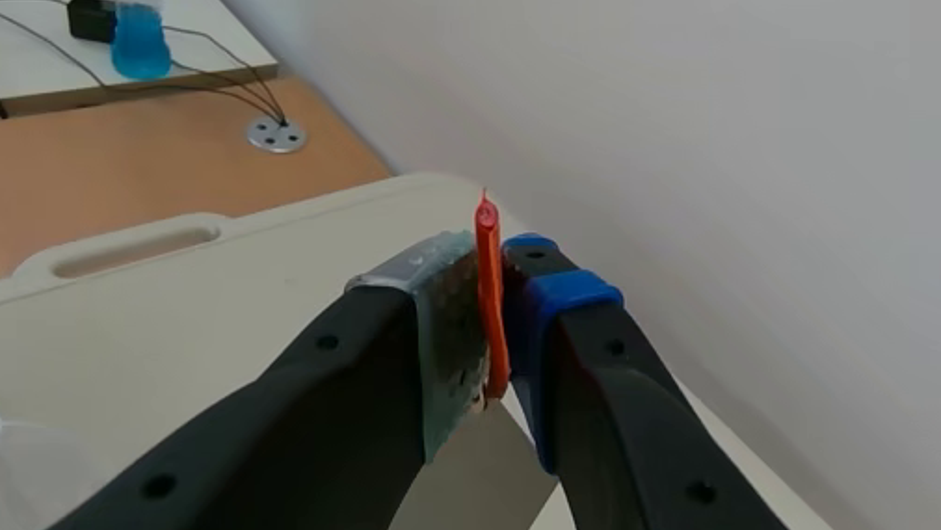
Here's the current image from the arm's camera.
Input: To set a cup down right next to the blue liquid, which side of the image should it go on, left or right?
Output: Left
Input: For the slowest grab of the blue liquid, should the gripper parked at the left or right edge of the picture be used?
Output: Right
